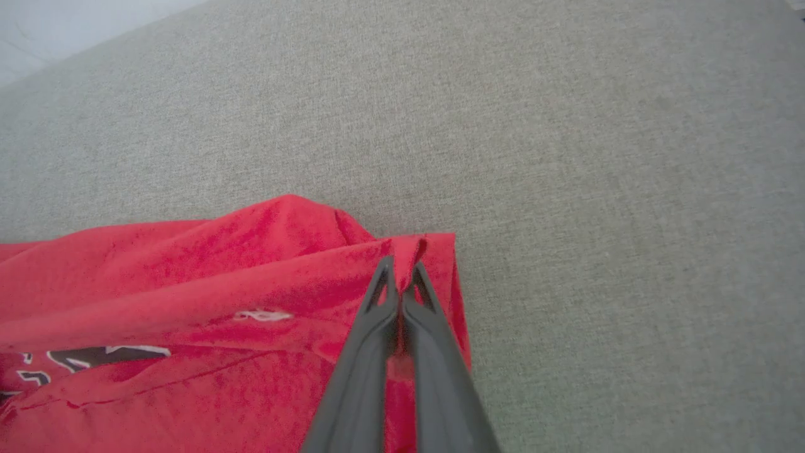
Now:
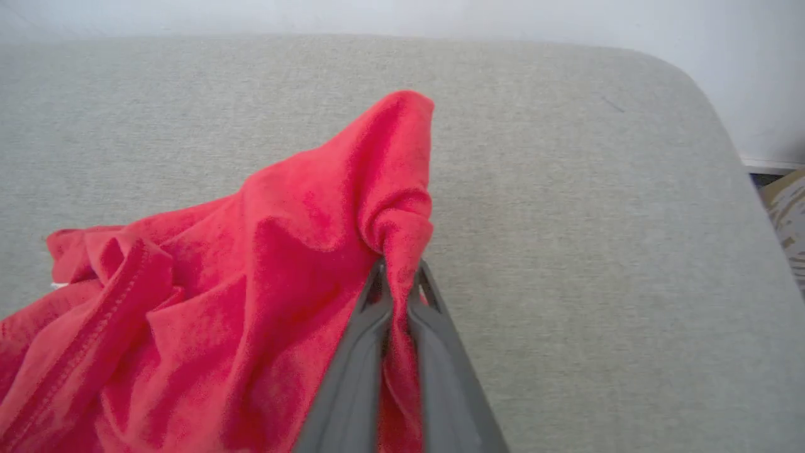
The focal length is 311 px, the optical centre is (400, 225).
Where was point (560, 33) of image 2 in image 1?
out of view
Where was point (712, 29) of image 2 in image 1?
out of view
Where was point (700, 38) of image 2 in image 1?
out of view
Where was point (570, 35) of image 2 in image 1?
out of view
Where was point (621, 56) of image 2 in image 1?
out of view
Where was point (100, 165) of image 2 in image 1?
[104, 130]
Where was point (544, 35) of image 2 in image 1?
out of view
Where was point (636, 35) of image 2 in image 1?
out of view
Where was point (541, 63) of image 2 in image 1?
out of view
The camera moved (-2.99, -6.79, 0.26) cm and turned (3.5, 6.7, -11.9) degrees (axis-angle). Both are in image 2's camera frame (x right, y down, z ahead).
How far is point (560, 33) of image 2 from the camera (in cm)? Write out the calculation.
Match in image 1: out of view, so can't triangulate
Depth ≈ 39.5 cm
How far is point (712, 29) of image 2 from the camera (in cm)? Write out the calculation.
Match in image 1: out of view, so can't triangulate
Depth ≈ 36.8 cm
